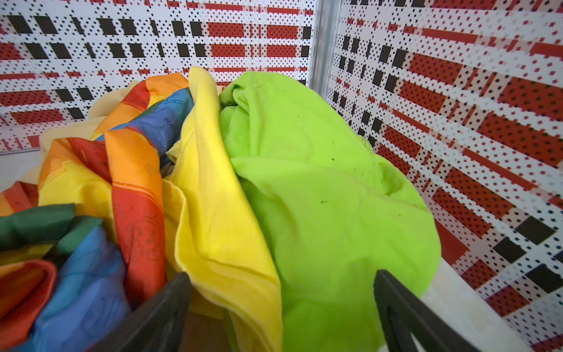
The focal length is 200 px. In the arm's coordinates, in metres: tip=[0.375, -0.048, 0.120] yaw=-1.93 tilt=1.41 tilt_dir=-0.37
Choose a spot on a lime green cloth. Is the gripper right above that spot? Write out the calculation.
Lime green cloth: pixel (343, 213)
Going straight down, the gripper lands at: (281, 298)
Offset right in the image ≈ 0.036 m
Offset up in the image ≈ 0.035 m
Image right, in the arm's axes = (cos(yaw), sin(yaw)) = (cos(-1.93), sin(-1.93)) = (-0.352, -0.936)
Image up, in the arm's axes = (-sin(yaw), cos(yaw)) = (0.936, -0.352)
Move = offset right × image right + offset up × image up = 0.036 × (-0.352, -0.936) + 0.035 × (0.936, -0.352) = (0.020, -0.046) m
Goal = tip + move = (0.375, -0.048) + (0.020, -0.046) = (0.395, -0.094) m
Length of the move = √(0.020² + (-0.046)²) = 0.050 m
Lined up (within 0.02 m)? 0.050 ≥ 0.02, so no
